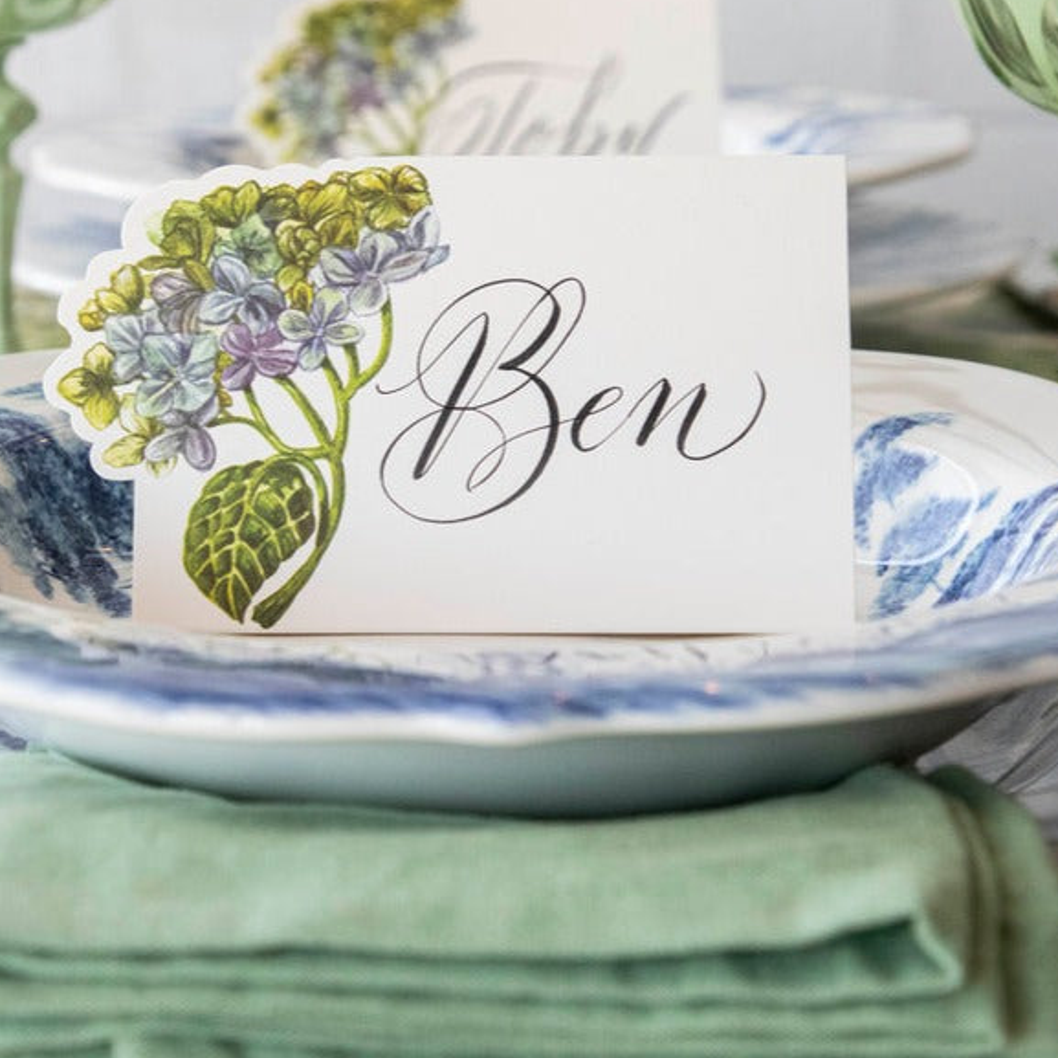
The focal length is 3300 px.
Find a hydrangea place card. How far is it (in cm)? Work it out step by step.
Position in the image: (481, 395)
Edge pixels: (46, 389), (844, 400)
Apparent size = sqrt((844 - 46)^2 + (400 - 389)^2) = 798 px
Physical size ≈ 10.7 cm
Depth = focal length * physical size / apparent size = 3300 * 10.7 / 798 = 44.2 cm
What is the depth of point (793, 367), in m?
0.443
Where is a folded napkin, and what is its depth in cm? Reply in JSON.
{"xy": [490, 945], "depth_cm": 36.8}
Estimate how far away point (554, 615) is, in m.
0.440
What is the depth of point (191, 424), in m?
0.444
